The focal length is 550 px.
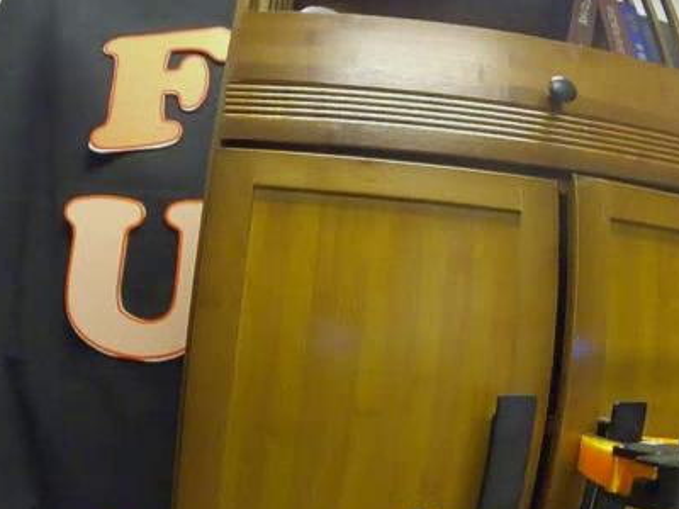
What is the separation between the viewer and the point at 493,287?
414 millimetres

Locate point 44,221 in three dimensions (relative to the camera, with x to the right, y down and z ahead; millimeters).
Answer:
(-562, -79, 932)

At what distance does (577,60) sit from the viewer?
17.80 inches

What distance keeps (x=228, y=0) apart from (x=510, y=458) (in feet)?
3.51

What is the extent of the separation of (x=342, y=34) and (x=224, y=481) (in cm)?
43.9

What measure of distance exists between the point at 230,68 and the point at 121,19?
774 mm

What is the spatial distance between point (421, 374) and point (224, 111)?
288 mm

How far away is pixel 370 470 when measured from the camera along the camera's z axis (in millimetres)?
387

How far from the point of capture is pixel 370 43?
0.45 m

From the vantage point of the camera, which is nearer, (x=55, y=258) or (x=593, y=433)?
(x=593, y=433)

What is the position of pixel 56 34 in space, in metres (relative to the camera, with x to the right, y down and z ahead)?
(-0.605, -0.567, 0.993)

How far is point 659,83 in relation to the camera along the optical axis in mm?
451

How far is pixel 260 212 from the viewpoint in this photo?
1.352 ft

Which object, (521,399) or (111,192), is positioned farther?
(111,192)

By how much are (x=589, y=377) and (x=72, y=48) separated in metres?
1.15

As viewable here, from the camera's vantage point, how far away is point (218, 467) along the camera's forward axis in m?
0.38

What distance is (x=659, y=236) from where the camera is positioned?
427mm

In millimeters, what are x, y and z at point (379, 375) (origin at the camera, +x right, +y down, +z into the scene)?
(31, 103, 399)

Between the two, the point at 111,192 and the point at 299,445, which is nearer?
the point at 299,445

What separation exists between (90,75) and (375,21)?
2.491ft

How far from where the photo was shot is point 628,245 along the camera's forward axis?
0.42 m
